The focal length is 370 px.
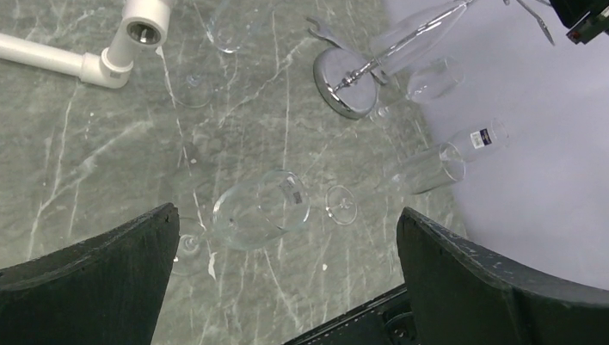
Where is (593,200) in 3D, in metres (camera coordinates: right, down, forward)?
(0.534, 0.051, 0.682)

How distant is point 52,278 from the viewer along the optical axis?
0.249 ft

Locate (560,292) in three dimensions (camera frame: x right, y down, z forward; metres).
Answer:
(0.047, 0.022, 0.068)

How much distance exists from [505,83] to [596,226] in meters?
0.325

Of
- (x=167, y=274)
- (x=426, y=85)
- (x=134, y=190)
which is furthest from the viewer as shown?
(x=426, y=85)

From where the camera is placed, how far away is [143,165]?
1.446 feet

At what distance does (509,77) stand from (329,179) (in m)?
0.465

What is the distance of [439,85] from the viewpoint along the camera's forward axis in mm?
647

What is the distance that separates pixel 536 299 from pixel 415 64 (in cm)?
94.0

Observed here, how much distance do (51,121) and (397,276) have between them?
55.5cm

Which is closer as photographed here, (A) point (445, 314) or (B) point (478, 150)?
(A) point (445, 314)

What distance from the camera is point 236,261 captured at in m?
0.474

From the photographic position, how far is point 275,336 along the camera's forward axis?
47.3 cm

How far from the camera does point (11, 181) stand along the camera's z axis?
35.8 cm

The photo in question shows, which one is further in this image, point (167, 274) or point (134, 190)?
point (134, 190)

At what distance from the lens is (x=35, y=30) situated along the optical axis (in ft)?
1.365

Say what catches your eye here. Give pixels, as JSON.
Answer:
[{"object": "glass", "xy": [262, 211]}]

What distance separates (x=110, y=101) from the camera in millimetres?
442
